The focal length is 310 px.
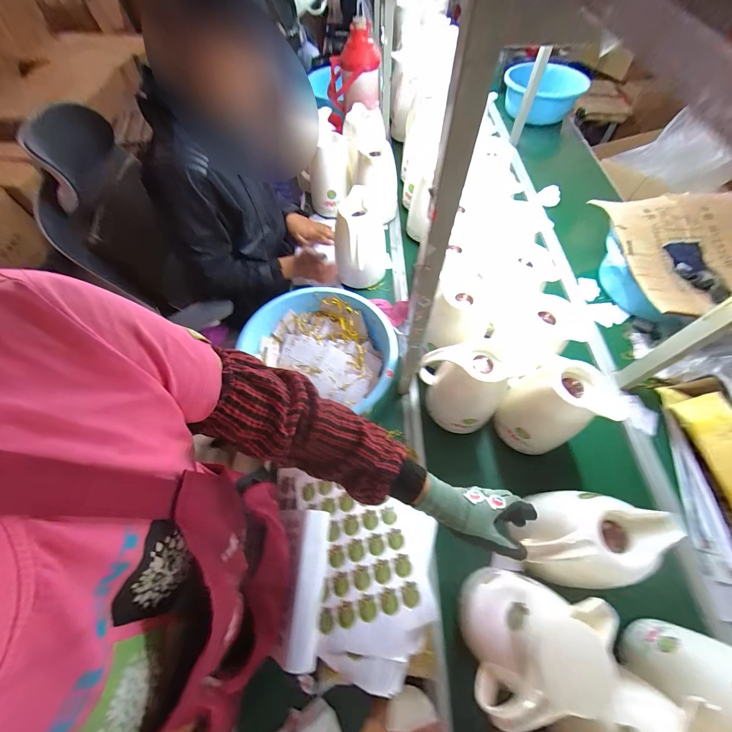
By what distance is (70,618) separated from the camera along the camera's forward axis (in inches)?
6.69

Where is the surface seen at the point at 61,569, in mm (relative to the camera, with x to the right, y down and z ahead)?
(-166, 111, 169)

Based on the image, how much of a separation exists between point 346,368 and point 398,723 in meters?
0.636

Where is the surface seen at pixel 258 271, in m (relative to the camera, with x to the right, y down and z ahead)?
(-0.341, -0.300, 0.984)

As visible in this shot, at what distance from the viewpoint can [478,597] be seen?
521 mm

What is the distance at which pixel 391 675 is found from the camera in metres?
0.480

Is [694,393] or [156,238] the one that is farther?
[156,238]

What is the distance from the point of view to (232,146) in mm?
1027

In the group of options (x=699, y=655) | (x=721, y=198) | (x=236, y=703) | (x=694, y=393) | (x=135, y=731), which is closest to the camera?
(x=135, y=731)

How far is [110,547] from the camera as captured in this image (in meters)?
0.195

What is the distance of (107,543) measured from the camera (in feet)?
0.634

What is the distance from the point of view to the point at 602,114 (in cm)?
155.2

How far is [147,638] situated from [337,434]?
23.8 cm

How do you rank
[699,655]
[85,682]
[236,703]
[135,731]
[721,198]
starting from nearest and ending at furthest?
[85,682], [135,731], [699,655], [236,703], [721,198]

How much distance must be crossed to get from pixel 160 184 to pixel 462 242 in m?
0.878

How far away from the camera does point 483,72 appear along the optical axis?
23.7 cm

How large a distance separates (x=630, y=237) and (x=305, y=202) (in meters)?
1.148

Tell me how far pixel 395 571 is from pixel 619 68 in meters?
2.377

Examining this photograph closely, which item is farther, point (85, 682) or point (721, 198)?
point (721, 198)

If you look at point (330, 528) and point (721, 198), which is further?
point (721, 198)

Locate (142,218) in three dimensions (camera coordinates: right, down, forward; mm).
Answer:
(-729, -479, 1012)

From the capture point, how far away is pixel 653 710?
0.393 m

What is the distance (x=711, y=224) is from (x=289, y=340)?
1180mm
